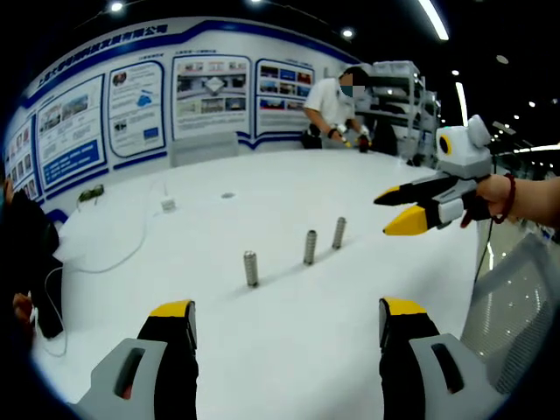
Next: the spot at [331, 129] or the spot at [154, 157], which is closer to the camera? the spot at [331, 129]
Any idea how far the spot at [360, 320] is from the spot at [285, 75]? 273.1 cm
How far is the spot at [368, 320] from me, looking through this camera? 18.3 cm
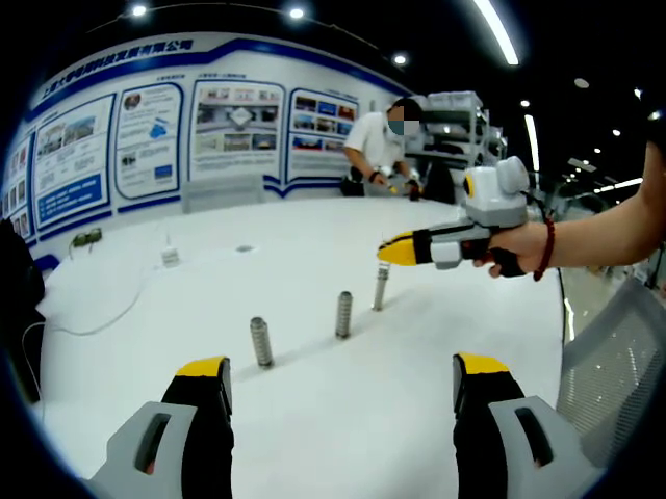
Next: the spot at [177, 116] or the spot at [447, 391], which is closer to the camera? the spot at [447, 391]
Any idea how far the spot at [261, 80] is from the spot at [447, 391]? 252.5 cm
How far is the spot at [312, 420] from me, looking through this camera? 14.1 cm
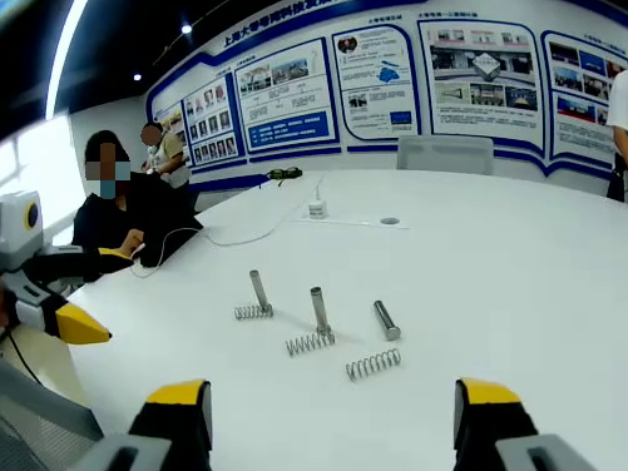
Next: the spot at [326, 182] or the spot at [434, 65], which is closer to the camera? the spot at [326, 182]
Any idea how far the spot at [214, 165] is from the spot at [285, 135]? 128.9 cm
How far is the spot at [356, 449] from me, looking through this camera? 14.9 cm
